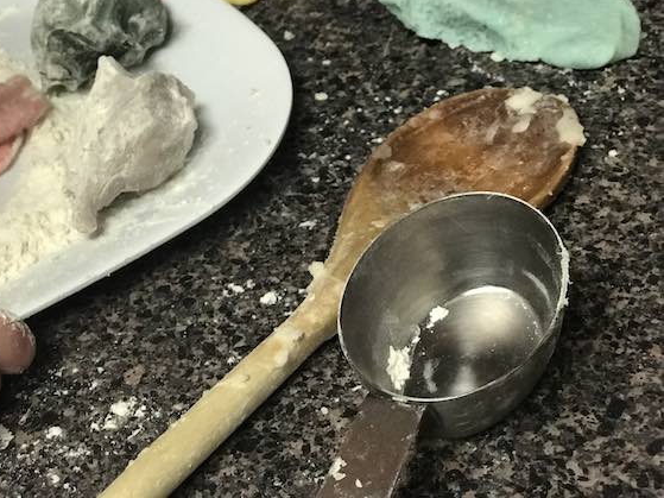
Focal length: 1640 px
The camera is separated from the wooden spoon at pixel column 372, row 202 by 59.9 cm.
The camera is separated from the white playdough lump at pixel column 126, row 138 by 59.5 cm.
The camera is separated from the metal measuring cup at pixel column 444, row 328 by 56.5 cm.
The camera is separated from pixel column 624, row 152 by 61.8 cm.
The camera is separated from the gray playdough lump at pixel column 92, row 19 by 64.9 cm.
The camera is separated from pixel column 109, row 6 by 65.4 cm.
